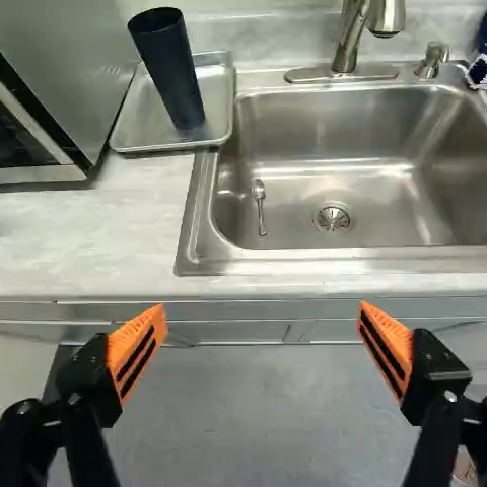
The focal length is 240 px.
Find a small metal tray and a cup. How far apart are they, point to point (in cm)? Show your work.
Small metal tray: at (144, 129), depth ≈ 51.1 cm
Cup: at (153, 35), depth ≈ 35.2 cm
Difference across the image ≈ 10.6 cm
Depth difference = 51.1 - 35.2 = 15.9 cm
Distance = √(difference across the image² + depth difference²) = √(10.6² + 15.9²) = 19.1 cm
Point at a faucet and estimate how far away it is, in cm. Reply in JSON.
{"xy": [381, 15], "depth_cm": 30.8}
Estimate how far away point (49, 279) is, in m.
0.371
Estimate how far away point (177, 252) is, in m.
0.378
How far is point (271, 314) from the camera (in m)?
0.419
